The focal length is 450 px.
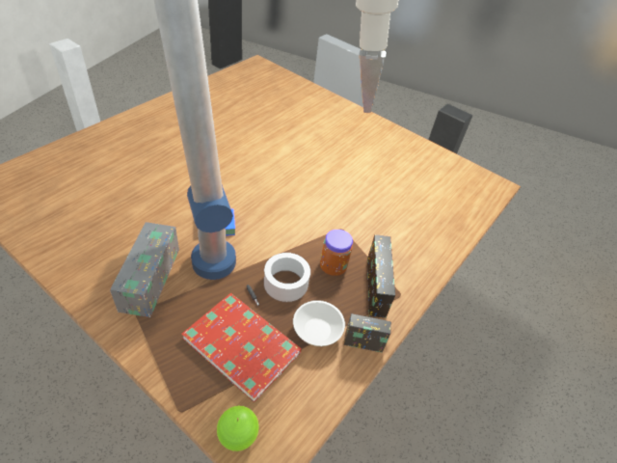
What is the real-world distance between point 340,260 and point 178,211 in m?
0.45

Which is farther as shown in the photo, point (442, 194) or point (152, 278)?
point (442, 194)

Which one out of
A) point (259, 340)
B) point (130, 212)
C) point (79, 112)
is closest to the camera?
point (259, 340)

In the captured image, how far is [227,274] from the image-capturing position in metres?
1.03

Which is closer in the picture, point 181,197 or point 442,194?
point 181,197

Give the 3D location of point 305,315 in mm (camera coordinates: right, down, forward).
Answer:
(-7, 181, 972)

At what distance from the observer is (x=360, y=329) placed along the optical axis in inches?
35.34

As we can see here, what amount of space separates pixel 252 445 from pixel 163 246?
0.44 meters

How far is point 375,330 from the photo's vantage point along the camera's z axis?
0.89 m

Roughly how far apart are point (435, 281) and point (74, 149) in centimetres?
105.2

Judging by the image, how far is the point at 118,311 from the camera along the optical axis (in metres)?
0.94

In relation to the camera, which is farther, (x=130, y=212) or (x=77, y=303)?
(x=130, y=212)

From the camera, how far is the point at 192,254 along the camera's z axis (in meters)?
1.03

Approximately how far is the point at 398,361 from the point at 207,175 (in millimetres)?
1361

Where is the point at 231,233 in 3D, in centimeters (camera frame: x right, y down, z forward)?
(-19.0, 0.6, 112.4)

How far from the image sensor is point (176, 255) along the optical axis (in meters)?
1.06

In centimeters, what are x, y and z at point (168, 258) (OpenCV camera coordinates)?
(-31.0, 6.1, 100.2)

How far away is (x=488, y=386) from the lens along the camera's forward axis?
1.85 meters

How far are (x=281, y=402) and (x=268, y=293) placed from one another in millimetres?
248

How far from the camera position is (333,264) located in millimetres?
1036

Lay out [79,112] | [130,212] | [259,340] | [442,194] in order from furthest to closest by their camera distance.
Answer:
[79,112] > [442,194] > [130,212] > [259,340]

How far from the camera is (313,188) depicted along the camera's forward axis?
1282 mm

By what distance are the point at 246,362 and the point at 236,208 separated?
45.0cm
